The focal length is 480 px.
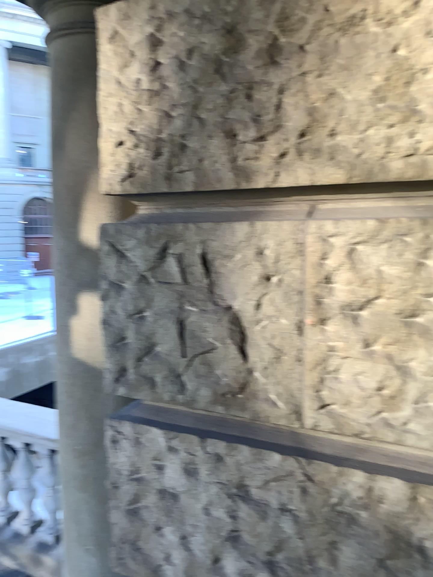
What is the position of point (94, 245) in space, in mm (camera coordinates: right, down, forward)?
(-428, -129, 1693)

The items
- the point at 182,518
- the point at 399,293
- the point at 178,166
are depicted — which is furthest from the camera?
the point at 182,518

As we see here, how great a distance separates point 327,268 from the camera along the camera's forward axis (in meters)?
0.96

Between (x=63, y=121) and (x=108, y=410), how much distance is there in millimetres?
1062

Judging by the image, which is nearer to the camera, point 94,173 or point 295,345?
point 295,345

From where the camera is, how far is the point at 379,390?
0.95 metres

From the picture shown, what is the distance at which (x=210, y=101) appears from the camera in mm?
1042

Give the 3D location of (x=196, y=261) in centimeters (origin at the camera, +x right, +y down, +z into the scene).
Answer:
(-4, -5, 110)

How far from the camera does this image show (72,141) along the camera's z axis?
1.72 meters

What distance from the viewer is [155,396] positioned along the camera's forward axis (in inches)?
46.8

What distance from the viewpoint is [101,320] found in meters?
1.23

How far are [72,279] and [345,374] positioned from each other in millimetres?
1140

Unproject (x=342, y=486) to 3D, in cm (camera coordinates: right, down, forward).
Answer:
(27, 43, 100)

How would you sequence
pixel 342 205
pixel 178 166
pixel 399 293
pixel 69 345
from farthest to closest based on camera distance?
pixel 69 345
pixel 178 166
pixel 342 205
pixel 399 293

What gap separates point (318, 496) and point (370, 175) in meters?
0.67

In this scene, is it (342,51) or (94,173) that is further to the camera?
(94,173)

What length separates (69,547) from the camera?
6.19ft

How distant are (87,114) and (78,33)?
275 mm

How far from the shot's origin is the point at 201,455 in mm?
1143

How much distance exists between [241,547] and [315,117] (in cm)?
98

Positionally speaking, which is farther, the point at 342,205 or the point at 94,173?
the point at 94,173

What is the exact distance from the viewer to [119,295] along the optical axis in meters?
1.19

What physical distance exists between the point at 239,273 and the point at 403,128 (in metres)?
0.43
